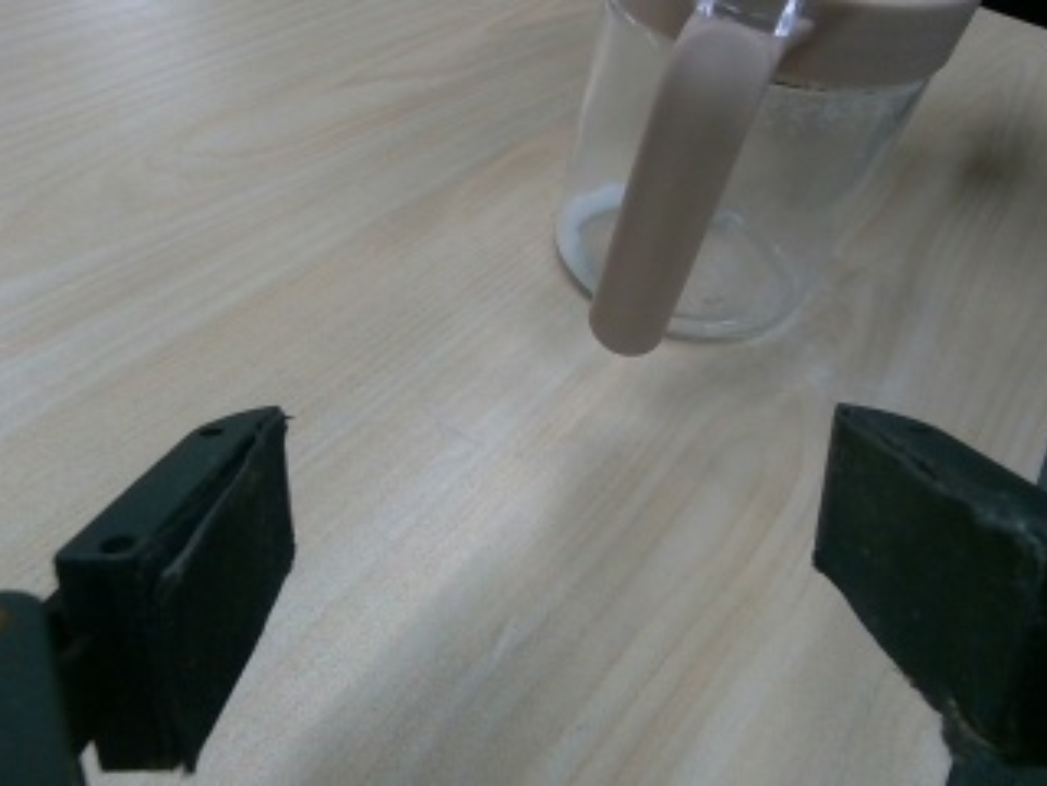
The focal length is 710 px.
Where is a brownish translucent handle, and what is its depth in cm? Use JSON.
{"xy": [724, 57], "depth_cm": 12.1}
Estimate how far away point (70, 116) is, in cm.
23.6
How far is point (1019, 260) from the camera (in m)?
0.249
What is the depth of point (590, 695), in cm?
13.4
